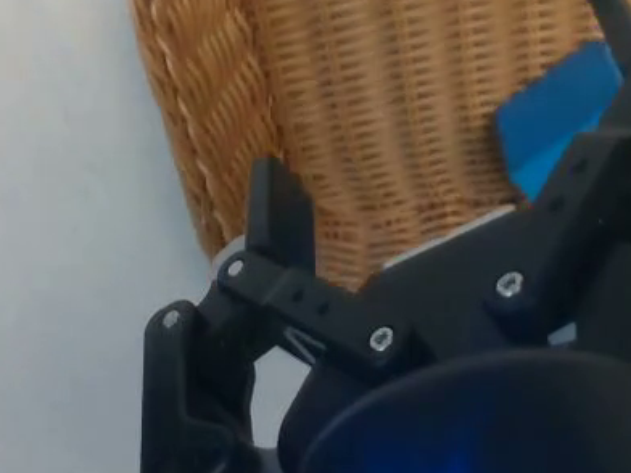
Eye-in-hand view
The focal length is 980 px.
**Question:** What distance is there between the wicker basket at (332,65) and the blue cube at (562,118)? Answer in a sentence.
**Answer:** My estimate is 9.6 centimetres.

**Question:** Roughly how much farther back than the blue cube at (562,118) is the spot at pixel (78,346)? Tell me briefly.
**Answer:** Roughly 14.8 centimetres.

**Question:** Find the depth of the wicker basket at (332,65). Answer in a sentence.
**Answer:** It's 40.1 centimetres away.

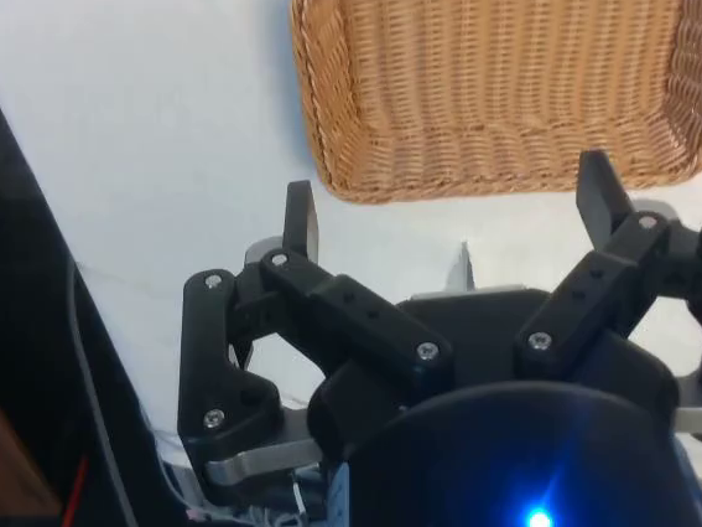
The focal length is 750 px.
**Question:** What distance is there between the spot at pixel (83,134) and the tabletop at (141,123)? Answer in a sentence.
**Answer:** My estimate is 5.1 centimetres.

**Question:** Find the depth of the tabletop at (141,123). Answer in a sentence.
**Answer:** It's 62.0 centimetres away.

